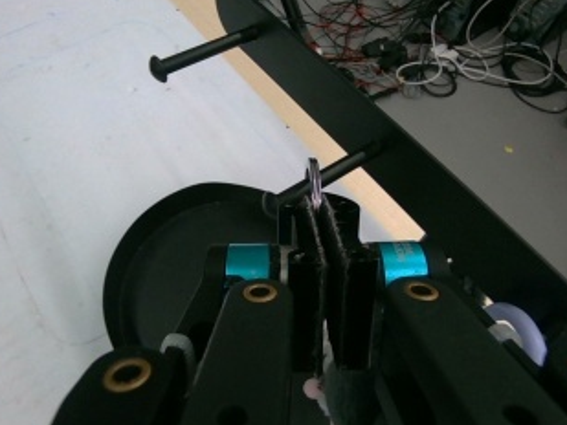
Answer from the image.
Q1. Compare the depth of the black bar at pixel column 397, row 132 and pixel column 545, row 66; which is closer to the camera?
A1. The black bar at pixel column 397, row 132

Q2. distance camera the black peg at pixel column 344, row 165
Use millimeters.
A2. Approximately 114 mm

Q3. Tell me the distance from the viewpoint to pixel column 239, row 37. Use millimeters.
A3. Approximately 144 mm

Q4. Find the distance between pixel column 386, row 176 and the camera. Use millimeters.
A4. Approximately 128 mm

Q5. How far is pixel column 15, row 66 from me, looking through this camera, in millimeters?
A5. Approximately 379 mm

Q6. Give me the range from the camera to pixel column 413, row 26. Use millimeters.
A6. Approximately 1422 mm

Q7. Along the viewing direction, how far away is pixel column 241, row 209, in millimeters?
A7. Approximately 311 mm

